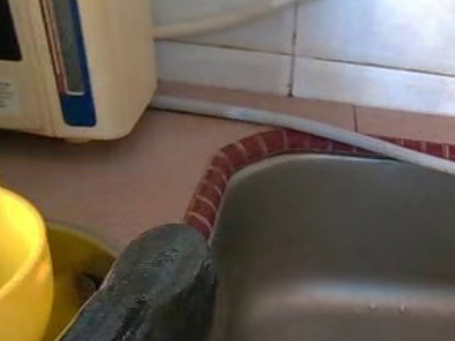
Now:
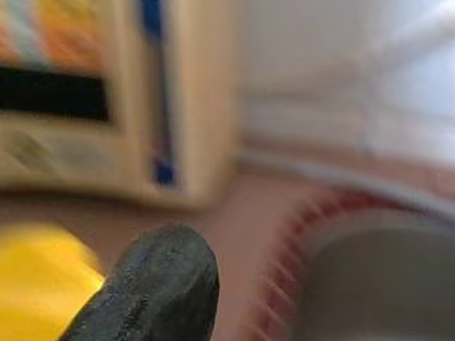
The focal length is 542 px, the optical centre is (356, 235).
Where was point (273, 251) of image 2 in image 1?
[199, 191]
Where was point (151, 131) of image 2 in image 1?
[58, 65]
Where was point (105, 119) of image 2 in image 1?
[6, 52]
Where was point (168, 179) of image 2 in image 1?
[82, 117]
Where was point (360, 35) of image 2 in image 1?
out of view
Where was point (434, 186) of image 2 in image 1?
[358, 124]
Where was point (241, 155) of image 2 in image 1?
[160, 99]
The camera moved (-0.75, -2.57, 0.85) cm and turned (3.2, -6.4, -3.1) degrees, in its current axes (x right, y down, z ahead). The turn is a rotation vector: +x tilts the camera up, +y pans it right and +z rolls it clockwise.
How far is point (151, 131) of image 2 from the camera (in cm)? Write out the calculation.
Match in image 1: (58, 65)
Lens distortion: small
Without the rotation = (58, 65) rotated by (-3.2, 6.4, 3.1) degrees = (144, 92)
Parallax in y = 92 - 131 = -39 px
Pixels from centre = 92 - 235 = -143 px
Depth = (focal length * move down - pixels from centre * move ahead) / parallax = (542 * (-2.57) - (-143) * 0.85) / (-39) = (-1392.94 - (-121.55)) / (-39) = -1271.39 / (-39) = 32.6 cm
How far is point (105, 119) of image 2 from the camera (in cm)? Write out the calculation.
Match in image 1: (6, 52)
Lens distortion: small
Without the rotation = (6, 52) rotated by (-3.2, 6.4, 3.1) degrees = (100, 79)
Parallax in y = 79 - 119 = -40 px
Pixels from centre = 79 - 235 = -156 px
Depth = (focal length * move down - pixels from centre * move ahead) / parallax = (542 * (-2.57) - (-156) * 0.85) / (-40) = (-1392.94 - (-132.6)) / (-40) = -1260.34 / (-40) = 31.5 cm
